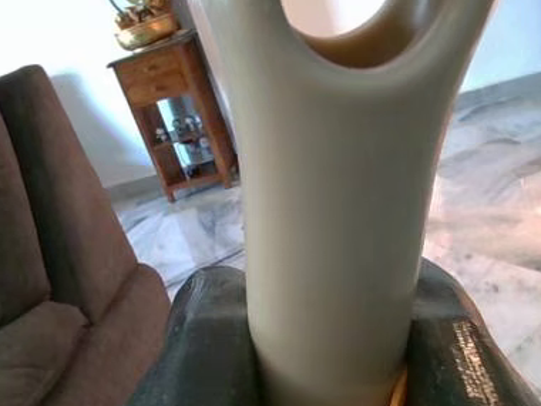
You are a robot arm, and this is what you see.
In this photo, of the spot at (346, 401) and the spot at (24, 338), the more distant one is the spot at (24, 338).
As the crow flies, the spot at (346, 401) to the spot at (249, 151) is 31 mm.
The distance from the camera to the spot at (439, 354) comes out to 66 mm.
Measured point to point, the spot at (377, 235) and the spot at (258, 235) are 13 mm apart.
